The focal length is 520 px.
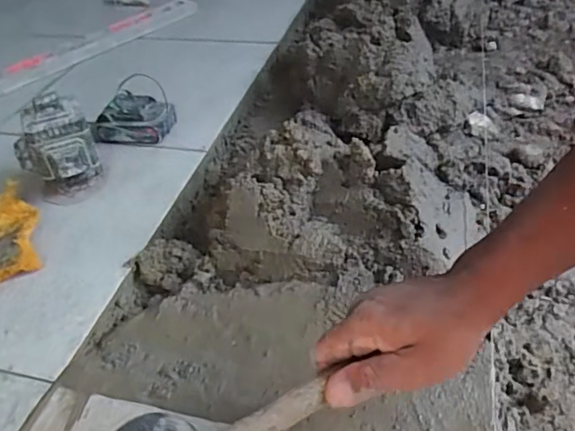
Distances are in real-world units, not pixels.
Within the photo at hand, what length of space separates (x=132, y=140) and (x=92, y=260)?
25.6 centimetres

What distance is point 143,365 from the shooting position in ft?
1.696

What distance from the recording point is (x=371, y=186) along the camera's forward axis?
2.078ft

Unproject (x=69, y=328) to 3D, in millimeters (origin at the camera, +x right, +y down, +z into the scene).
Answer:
(-233, 121, 552)

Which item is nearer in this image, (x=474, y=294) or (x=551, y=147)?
(x=474, y=294)

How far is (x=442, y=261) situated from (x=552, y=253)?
0.209 metres

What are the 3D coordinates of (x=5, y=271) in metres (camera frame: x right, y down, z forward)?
(-0.332, 0.066, 0.607)

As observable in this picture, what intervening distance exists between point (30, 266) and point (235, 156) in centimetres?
35.4

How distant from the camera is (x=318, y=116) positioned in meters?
0.845

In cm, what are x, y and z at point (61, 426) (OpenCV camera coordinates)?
(-20.8, 19.5, 47.5)

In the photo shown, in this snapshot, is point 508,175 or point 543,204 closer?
point 543,204

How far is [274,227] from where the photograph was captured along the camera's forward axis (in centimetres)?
60.4

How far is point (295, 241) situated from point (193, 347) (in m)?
0.160

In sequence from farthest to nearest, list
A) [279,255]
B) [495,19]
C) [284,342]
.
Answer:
[495,19] → [279,255] → [284,342]

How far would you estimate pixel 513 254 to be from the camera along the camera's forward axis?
1.142ft

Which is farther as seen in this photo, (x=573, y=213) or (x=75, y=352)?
(x=75, y=352)

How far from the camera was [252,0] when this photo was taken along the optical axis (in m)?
1.325

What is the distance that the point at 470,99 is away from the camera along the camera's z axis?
0.871 metres

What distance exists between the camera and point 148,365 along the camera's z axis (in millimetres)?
515

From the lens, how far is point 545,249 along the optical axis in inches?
13.69

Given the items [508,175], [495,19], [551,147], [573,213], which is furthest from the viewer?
[495,19]

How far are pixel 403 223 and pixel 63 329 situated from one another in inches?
15.37

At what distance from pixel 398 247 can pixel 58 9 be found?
48.08 inches
